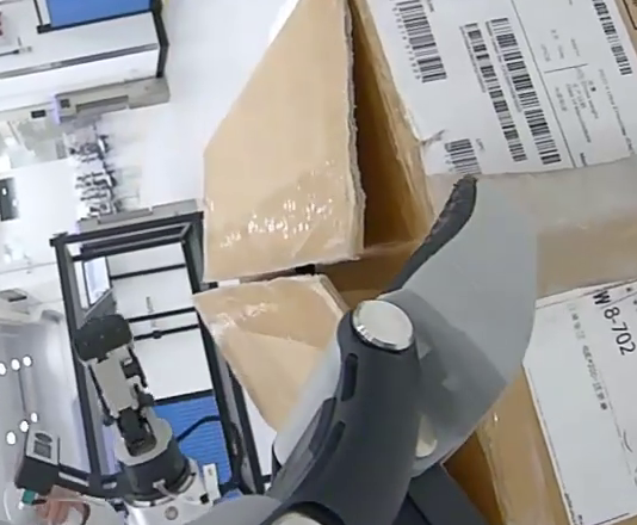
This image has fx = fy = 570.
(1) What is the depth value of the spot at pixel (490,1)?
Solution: 24.3 cm
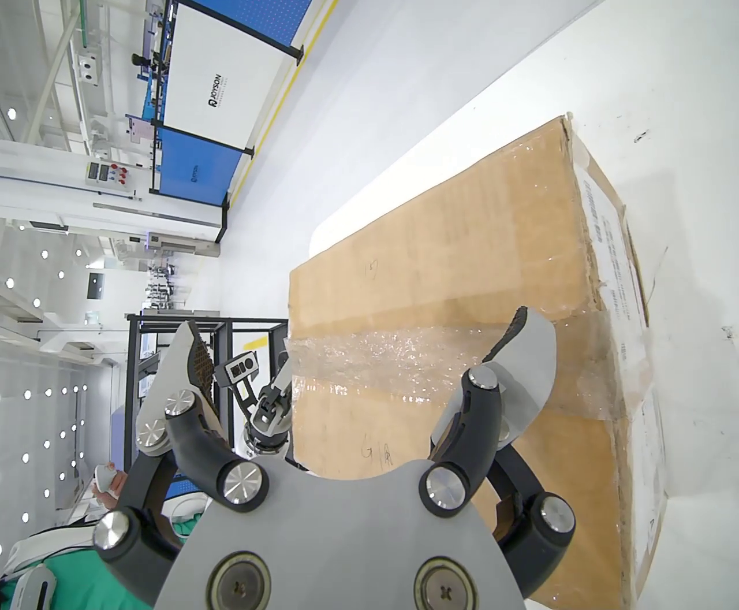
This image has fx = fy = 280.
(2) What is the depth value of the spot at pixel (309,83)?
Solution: 230.1 cm
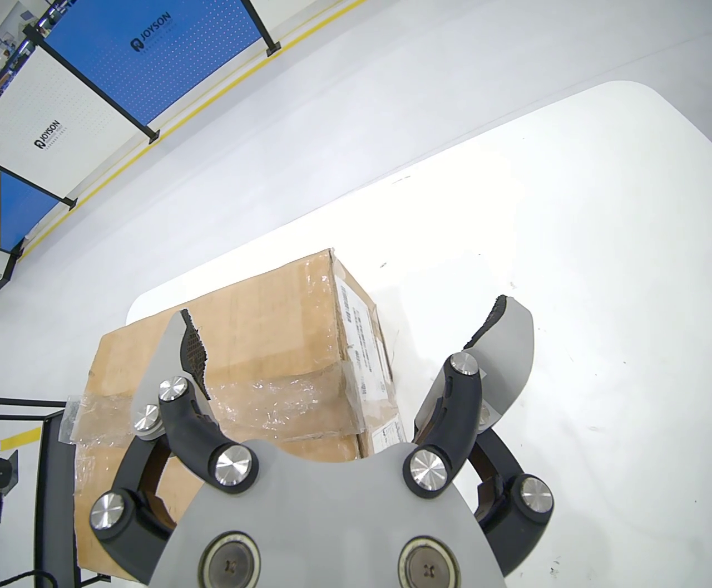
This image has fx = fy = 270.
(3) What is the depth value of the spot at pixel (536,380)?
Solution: 26.4 cm
